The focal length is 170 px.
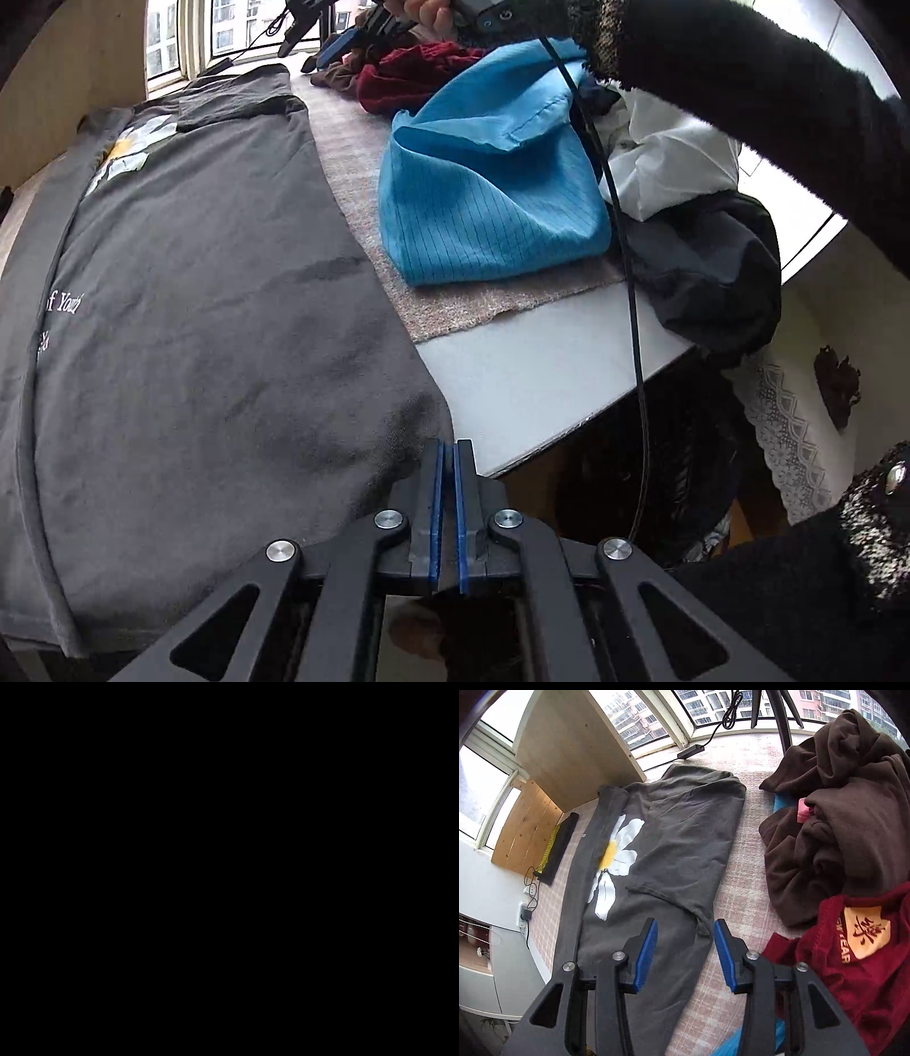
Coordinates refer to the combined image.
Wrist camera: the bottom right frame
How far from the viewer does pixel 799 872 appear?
0.135 meters

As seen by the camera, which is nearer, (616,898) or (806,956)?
(806,956)

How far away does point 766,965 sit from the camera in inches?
2.60

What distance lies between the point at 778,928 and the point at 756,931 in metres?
0.025

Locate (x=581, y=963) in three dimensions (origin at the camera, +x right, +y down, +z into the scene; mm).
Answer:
(-201, 167, 262)

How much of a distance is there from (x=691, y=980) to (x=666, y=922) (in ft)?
0.268

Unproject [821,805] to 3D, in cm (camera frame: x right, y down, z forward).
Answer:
(10.1, -5.3, 8.9)

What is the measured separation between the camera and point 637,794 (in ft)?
1.120

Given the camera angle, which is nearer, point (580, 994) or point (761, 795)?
point (580, 994)

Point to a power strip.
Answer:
[519,921]

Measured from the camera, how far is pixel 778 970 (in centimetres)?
6.5

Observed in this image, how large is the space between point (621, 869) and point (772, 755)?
0.348 metres

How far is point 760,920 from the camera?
0.169m

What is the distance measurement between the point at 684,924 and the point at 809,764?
0.248 meters

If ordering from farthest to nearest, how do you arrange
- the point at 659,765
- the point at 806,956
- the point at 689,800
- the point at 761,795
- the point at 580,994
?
the point at 659,765
the point at 689,800
the point at 761,795
the point at 806,956
the point at 580,994

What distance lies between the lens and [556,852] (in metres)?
0.455

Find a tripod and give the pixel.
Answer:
(780, 715)

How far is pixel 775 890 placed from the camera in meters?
0.158

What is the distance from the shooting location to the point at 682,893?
0.677 ft
